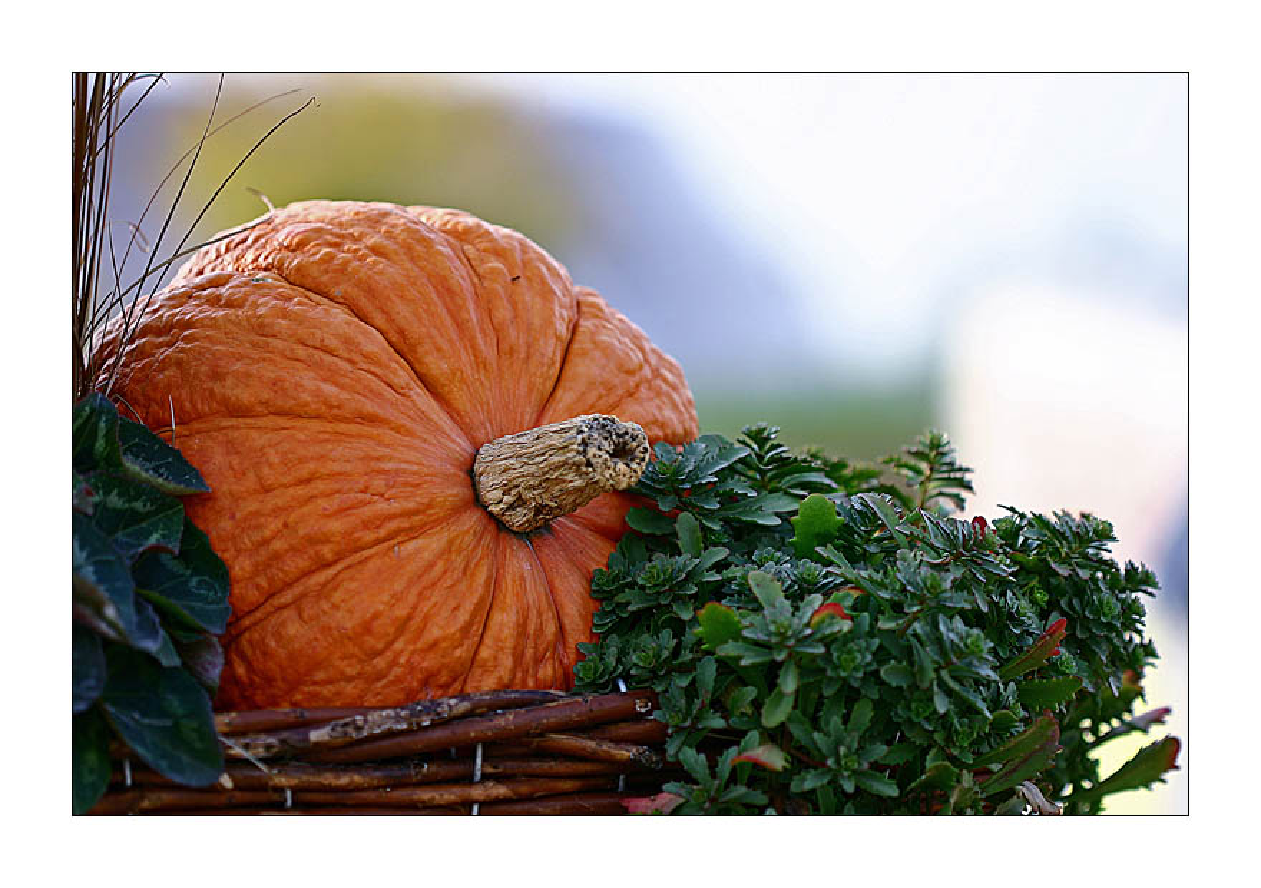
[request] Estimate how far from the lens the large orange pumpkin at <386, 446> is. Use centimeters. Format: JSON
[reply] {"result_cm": 62.6}
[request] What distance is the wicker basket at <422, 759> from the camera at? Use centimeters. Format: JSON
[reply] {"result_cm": 56.7}
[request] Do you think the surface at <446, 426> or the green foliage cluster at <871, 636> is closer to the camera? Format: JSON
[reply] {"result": "green foliage cluster at <871, 636>"}
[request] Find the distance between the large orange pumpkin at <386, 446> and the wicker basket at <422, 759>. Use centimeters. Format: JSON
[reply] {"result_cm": 14.5}
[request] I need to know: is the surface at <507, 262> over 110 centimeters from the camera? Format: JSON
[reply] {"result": false}
